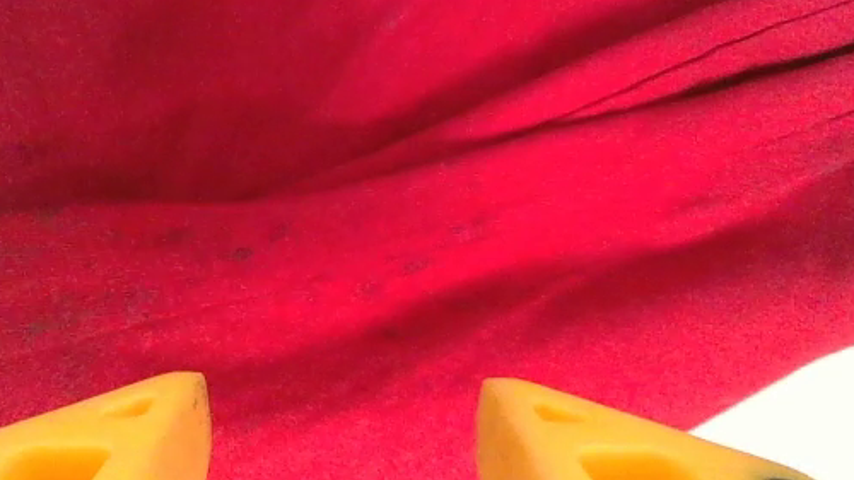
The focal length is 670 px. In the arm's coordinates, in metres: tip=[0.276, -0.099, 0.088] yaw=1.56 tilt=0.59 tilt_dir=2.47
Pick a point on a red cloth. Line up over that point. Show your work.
Red cloth: at (352, 86)
Where the gripper would land: (229, 308)
Gap right in the picture ≈ 0.033 m
Gap up in the picture ≈ 0.054 m
Picture right, in the arm's axes = (cos(yaw), sin(yaw)) = (cos(1.56), sin(1.56)) = (0.011, 1.000)
Picture up, in the arm's axes = (-sin(yaw), cos(yaw)) = (-1.000, 0.011)
Move = gap right · picture right + gap up · picture up = 0.033 · (0.011, 1.000) + 0.054 · (-1.000, 0.011) = (-0.054, 0.034) m
Target = tip + move = (0.276, -0.099) + (-0.054, 0.034) = (0.222, -0.065) m
Length of the move = √((-0.054)² + 0.034²) = 0.064 m
Already lined up (within 0.02 m)? 0.064 ≥ 0.02, so no
